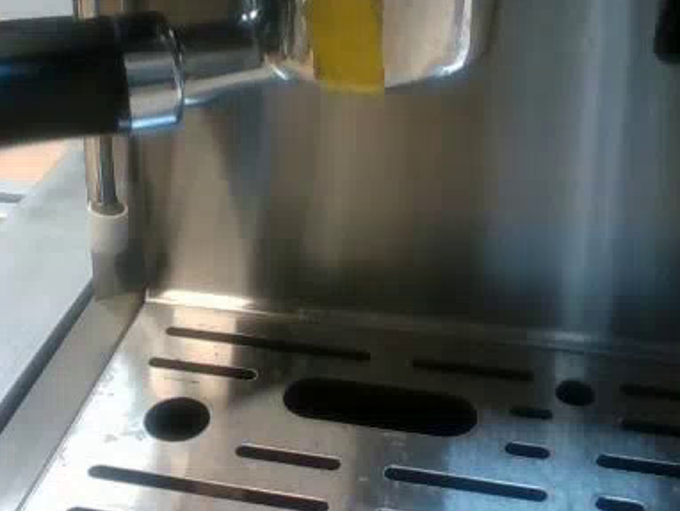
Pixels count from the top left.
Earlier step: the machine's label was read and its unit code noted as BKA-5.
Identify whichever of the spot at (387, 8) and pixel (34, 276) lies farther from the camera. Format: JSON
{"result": "pixel (34, 276)"}
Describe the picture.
It shows a close-up of a stainless steel espresso machine with a slotted drip tray, a handled portafilter marked with a yellow strip, and a thin metal tube at the left.
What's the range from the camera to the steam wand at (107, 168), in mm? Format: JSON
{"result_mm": 327}
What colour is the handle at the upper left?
The handle is black.
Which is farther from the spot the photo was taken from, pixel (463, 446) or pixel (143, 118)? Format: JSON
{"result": "pixel (463, 446)"}
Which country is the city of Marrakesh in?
Marrakesh is in Morocco.
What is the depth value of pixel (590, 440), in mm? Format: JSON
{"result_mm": 301}
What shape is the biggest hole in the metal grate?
A long rounded oval
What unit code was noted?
The unit code noted was BKA-5.
